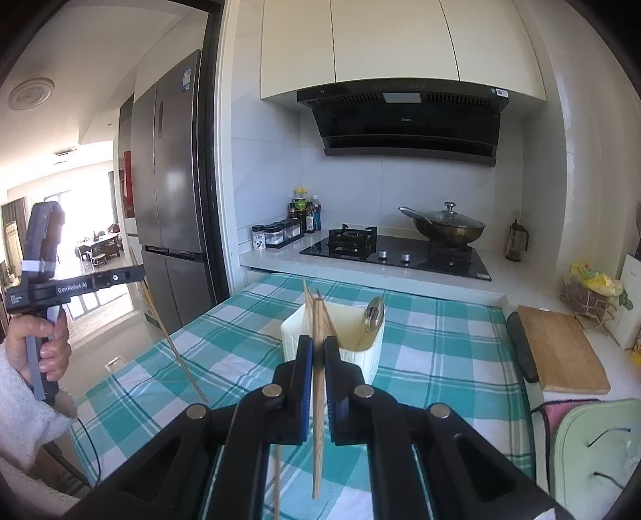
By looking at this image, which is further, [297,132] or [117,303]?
[117,303]

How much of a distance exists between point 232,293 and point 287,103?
0.978 metres

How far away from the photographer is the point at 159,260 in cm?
130.2

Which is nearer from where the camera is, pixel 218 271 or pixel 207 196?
pixel 207 196

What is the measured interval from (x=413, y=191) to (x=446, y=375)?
3.234ft

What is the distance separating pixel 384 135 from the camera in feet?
3.213

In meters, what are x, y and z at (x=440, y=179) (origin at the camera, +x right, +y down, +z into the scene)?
(0.619, -0.490, 1.052)

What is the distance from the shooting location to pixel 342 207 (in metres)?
1.344

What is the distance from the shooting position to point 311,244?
1136 mm

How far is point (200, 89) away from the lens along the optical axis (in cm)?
72.4

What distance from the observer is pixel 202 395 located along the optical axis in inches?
15.61

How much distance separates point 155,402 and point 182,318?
3.829ft

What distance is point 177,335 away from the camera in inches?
22.62

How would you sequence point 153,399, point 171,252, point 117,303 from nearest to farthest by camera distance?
point 153,399, point 171,252, point 117,303

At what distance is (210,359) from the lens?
499mm

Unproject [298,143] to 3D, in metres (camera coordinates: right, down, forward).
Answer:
(-0.104, -0.777, 1.277)

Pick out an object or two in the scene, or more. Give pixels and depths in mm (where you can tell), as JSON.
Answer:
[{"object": "fridge", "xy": [172, 192], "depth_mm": 1029}, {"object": "cream utensil holder", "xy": [371, 354], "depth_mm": 359}, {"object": "metal spoon", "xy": [373, 314], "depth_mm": 430}, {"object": "wooden cutting board", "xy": [561, 352]}, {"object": "lidded wok", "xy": [449, 228], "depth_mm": 778}]

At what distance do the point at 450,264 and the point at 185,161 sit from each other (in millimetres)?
1204
